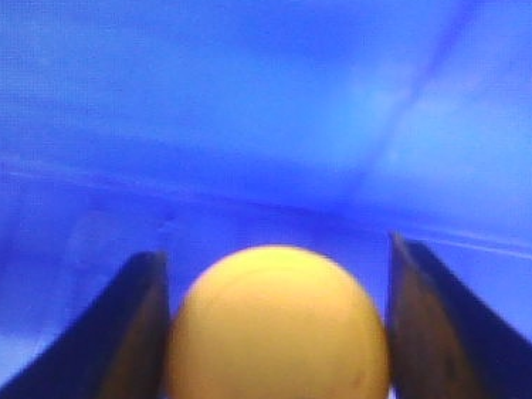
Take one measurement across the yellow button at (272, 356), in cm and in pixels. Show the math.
Real span: about 3.4 cm
Edges: (166, 356), (388, 356)
Span in pixels = 388 - 166 = 222 px
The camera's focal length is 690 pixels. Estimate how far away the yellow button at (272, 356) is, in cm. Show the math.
Distance = focal length * real span / span in pixels = 690 * 3.4 / 222 = 10.6 cm
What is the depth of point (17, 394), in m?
0.075
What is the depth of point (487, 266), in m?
0.181
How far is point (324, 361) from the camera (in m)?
0.104
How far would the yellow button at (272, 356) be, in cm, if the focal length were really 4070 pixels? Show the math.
Distance = focal length * real span / span in pixels = 4070 * 3.4 / 222 = 62.3 cm
